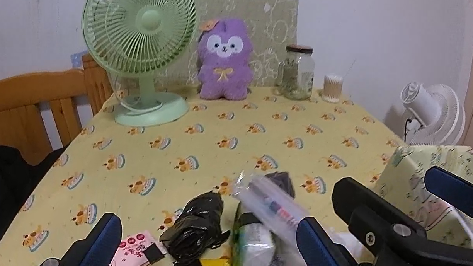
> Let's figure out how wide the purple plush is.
132 millimetres.
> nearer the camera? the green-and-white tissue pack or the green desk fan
The green-and-white tissue pack.
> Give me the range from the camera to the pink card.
207 millimetres.
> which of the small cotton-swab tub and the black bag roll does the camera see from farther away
The small cotton-swab tub.
